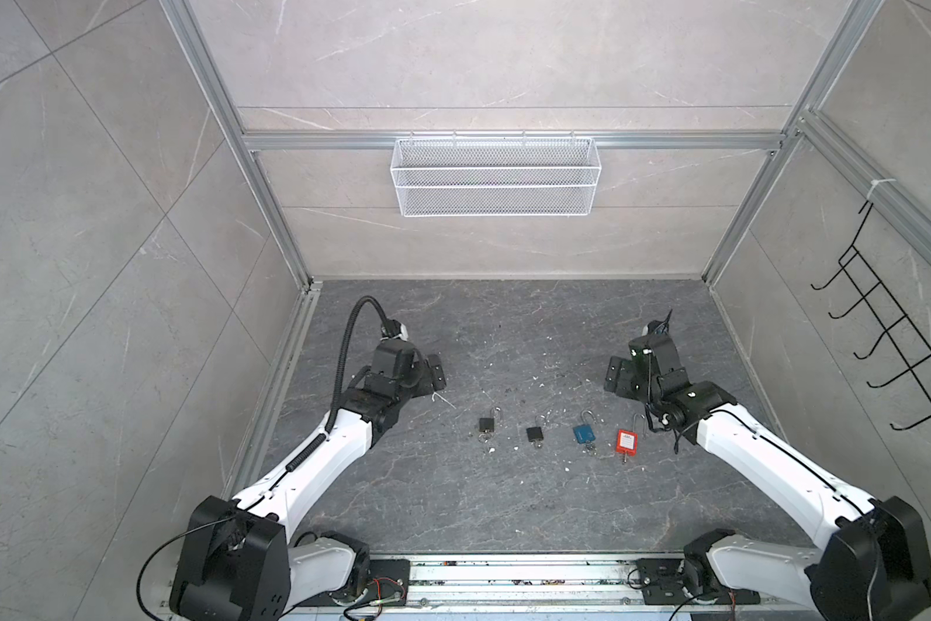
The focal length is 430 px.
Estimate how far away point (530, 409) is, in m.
0.972
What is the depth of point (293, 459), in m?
0.499
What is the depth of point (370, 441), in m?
0.592
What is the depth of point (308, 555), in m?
0.552
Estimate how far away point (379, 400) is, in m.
0.614
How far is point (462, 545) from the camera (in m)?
0.795
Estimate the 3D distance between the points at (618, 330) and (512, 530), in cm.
56.6
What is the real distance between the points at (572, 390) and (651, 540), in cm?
33.7
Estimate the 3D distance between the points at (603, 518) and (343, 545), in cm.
47.9
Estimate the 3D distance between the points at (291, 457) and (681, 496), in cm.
73.6
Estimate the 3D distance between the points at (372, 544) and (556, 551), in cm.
34.2
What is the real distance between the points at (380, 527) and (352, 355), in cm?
41.8
